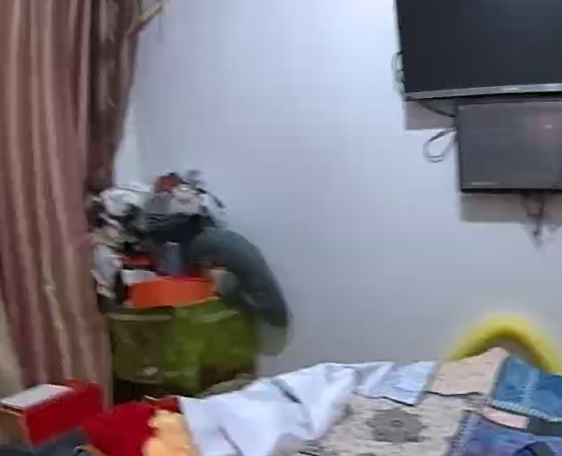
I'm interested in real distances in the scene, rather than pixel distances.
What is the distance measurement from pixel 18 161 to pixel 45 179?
0.14 metres

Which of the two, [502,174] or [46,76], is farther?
[46,76]

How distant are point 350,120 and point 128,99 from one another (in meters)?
1.17

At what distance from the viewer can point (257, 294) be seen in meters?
1.96

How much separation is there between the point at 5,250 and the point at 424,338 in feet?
5.28

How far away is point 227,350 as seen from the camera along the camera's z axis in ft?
6.26

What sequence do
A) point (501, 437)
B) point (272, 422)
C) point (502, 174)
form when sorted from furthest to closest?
point (502, 174), point (272, 422), point (501, 437)

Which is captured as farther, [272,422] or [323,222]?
[323,222]

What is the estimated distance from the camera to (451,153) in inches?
65.15

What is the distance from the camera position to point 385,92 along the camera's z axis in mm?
1765

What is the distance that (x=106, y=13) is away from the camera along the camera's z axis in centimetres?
216.4

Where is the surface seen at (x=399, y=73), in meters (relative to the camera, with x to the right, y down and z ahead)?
(0.409, -0.556, 1.734)

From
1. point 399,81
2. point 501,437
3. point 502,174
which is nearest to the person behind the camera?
point 501,437

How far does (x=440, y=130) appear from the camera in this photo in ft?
5.48

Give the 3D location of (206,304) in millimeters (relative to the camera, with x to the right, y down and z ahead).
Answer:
(-273, 275, 1853)

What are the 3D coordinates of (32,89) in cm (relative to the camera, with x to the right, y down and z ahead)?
(-101.5, -59.2, 189.1)

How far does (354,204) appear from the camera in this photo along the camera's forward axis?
1865 millimetres

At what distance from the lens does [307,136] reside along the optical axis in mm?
1948

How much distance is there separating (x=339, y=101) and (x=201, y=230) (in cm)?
70.1

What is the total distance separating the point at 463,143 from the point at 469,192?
158 mm

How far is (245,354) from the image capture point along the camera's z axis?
6.610 ft

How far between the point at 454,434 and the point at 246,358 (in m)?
1.32

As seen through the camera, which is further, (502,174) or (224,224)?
(224,224)
